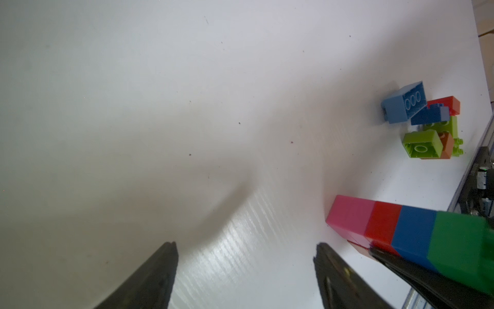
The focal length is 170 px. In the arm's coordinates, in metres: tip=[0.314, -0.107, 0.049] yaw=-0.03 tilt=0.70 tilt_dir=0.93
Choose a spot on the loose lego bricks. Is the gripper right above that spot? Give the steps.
Loose lego bricks: pixel (427, 119)
Spot straight below the gripper: (224, 230)
Offset right in the image ≈ 0.294 m
Offset up in the image ≈ 0.108 m
Image right, in the arm's axes = (cos(yaw), sin(yaw)) = (cos(-0.03), sin(-0.03)) = (1.000, -0.030)
Image up, in the arm's axes = (-sin(yaw), cos(yaw)) = (0.030, 1.000)
Move = offset right × image right + offset up × image up = 0.294 × (1.000, -0.030) + 0.108 × (0.030, 1.000) = (0.297, 0.099) m
Target = tip + move = (0.314, -0.107) + (0.297, 0.099) = (0.611, -0.008) m
Length of the move = √(0.297² + 0.099²) = 0.313 m
Lined up (within 0.02 m)? 0.313 ≥ 0.02, so no
